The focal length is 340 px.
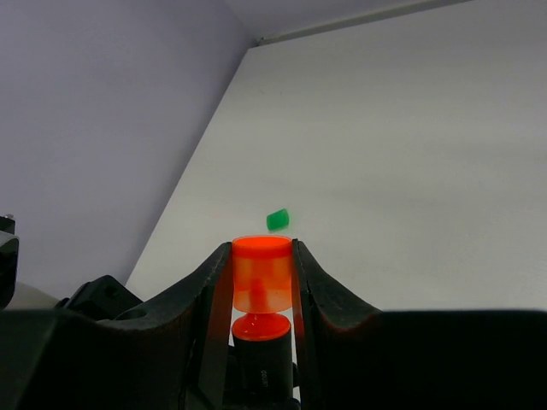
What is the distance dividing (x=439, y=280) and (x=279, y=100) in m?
0.43

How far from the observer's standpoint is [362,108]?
49.3 cm

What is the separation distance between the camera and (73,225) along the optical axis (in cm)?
61.6

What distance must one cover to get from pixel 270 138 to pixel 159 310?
53.4 centimetres

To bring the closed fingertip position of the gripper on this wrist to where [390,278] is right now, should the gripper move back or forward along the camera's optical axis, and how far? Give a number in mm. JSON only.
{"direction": "forward", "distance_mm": 213}

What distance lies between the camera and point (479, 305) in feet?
0.99

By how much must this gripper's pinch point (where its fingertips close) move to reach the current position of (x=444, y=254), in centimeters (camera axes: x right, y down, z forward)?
(17.6, 2.8, 19.1)

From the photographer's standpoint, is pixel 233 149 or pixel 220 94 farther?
pixel 220 94

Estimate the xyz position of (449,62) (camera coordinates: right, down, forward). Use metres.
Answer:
(0.227, -0.189, 0.436)

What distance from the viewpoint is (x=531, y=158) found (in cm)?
33.0

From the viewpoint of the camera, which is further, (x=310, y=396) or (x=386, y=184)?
(x=386, y=184)

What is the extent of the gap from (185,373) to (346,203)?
0.39m

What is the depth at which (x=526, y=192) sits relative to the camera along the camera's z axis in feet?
1.05

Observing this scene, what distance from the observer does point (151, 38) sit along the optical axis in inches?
25.86

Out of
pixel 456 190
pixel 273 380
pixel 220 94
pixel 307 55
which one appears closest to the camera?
pixel 273 380

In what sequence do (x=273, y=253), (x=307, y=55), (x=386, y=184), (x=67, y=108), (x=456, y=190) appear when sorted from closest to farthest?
(x=273, y=253), (x=456, y=190), (x=386, y=184), (x=67, y=108), (x=307, y=55)

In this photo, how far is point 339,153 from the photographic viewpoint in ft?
1.58

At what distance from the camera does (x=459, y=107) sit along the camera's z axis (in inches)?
15.75

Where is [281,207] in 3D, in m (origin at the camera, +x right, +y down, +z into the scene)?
(0.010, -0.001, 0.504)

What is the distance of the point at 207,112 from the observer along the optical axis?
2.528 ft

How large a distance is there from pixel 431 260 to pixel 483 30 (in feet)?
1.02

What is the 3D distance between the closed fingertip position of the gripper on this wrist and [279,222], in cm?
33.9

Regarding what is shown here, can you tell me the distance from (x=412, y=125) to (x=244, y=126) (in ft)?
1.08

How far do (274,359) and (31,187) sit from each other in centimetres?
58.1

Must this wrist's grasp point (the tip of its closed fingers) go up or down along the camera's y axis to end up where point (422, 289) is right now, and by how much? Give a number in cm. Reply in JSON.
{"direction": "down", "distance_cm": 6.3}

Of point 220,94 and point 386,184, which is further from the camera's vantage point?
point 220,94

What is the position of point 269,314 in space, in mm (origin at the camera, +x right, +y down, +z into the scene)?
(-3, 49, 153)
